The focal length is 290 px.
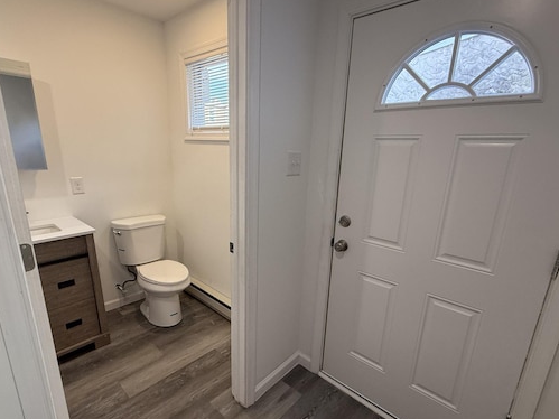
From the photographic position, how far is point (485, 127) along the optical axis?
3.63 ft

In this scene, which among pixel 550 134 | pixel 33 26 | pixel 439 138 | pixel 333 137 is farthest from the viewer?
pixel 33 26

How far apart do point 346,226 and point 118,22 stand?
217cm

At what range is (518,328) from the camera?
110cm

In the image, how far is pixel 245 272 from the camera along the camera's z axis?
1.36 meters

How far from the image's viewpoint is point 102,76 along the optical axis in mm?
2102

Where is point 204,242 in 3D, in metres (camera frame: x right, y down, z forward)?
(-0.65, 0.29, 2.44)

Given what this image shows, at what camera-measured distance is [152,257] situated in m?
2.32

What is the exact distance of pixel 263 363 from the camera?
158cm

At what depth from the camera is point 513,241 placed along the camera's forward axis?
42.9 inches

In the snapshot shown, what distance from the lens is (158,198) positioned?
2.54 metres

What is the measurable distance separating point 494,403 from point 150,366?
1837mm

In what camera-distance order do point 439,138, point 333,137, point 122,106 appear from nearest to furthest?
point 439,138 < point 333,137 < point 122,106

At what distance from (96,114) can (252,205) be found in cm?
158

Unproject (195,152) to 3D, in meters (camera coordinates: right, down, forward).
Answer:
(-0.68, -0.45, 2.34)

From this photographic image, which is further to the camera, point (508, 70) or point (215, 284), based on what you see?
point (215, 284)

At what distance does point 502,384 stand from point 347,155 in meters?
1.19

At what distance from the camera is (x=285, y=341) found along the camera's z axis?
1713mm

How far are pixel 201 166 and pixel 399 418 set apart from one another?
82.7 inches

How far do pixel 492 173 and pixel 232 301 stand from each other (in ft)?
4.12

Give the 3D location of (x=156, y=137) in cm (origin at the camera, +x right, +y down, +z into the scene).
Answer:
(-105, -60, 245)

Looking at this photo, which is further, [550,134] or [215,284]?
[215,284]
